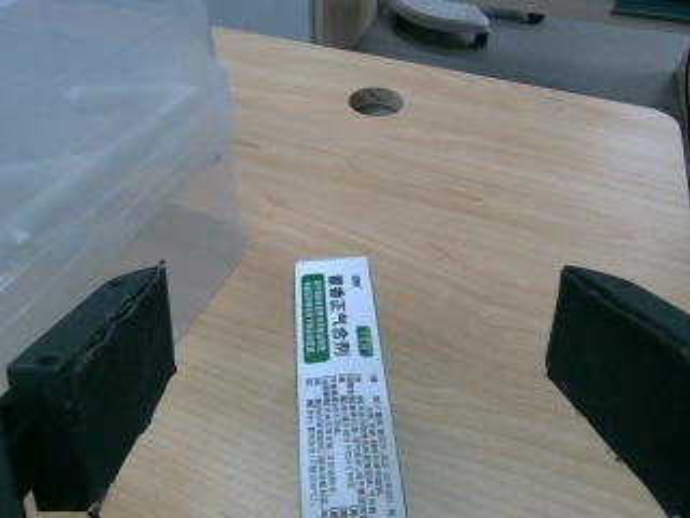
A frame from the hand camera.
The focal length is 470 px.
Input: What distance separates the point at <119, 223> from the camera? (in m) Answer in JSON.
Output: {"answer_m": 0.178}
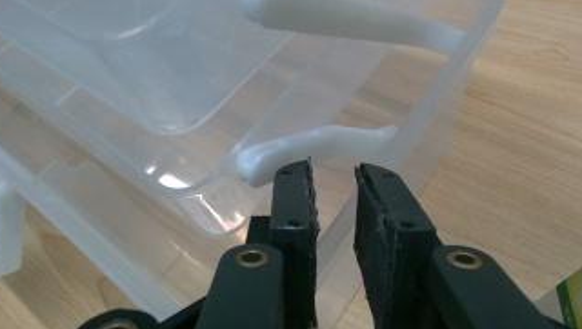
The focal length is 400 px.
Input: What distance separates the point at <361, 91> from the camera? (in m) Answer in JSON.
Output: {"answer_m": 0.274}
